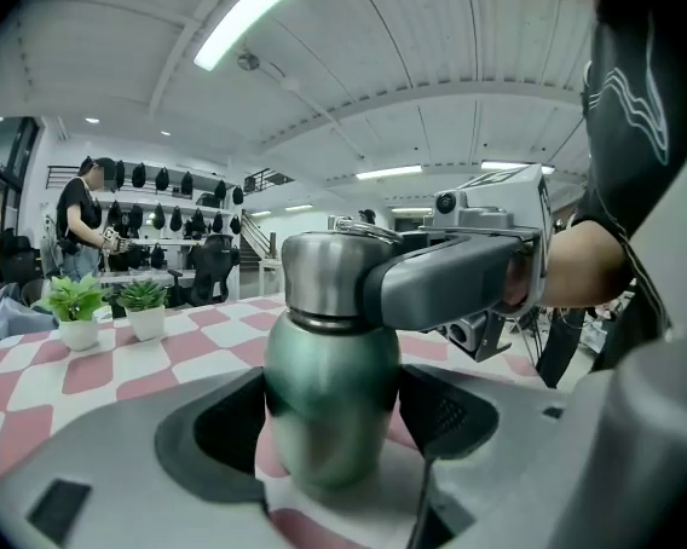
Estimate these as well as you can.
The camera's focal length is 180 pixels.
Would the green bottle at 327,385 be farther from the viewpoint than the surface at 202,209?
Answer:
Nope
